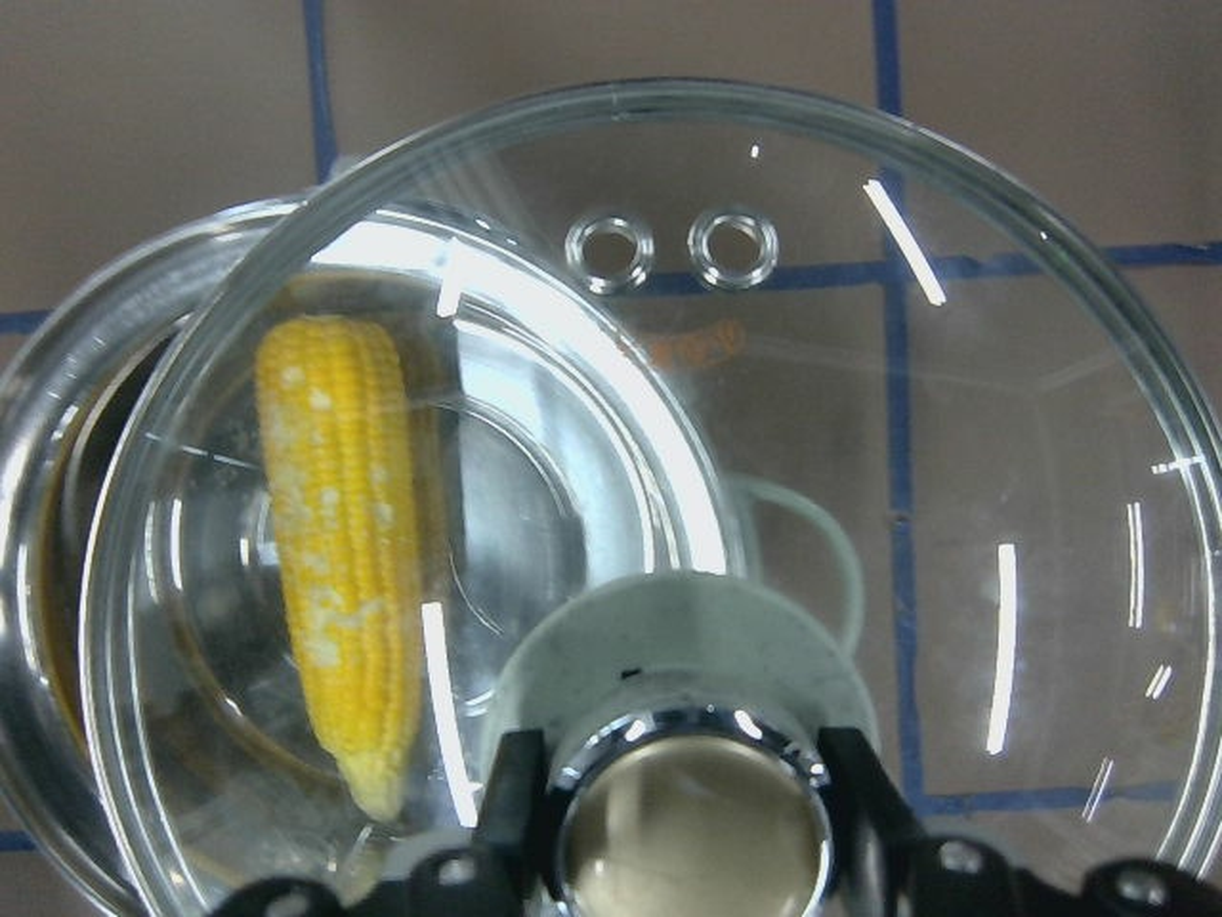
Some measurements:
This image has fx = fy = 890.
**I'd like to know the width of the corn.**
4.3 centimetres

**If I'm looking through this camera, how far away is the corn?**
28.4 centimetres

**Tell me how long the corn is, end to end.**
17.1 centimetres

